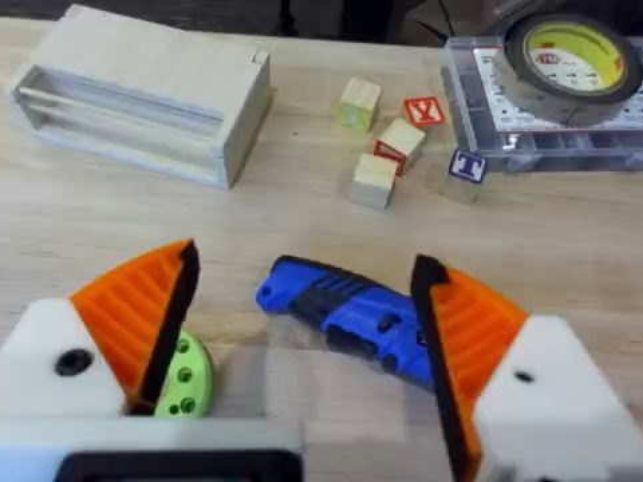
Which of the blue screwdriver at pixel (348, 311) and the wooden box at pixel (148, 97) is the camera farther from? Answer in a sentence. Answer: Depth comparison of the blue screwdriver at pixel (348, 311) and the wooden box at pixel (148, 97): the farther is the wooden box.
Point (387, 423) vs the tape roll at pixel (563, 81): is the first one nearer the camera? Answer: yes
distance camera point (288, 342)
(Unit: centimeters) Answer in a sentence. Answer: In this image, the depth of point (288, 342) is roughly 34.8 cm.
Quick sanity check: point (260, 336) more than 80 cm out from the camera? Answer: no
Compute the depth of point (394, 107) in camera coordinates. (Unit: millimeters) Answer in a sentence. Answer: The z-distance from the camera to point (394, 107) is 458 mm.
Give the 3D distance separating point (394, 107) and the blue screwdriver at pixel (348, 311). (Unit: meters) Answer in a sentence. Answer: Taking depth into account, point (394, 107) and the blue screwdriver at pixel (348, 311) are 0.223 m apart.
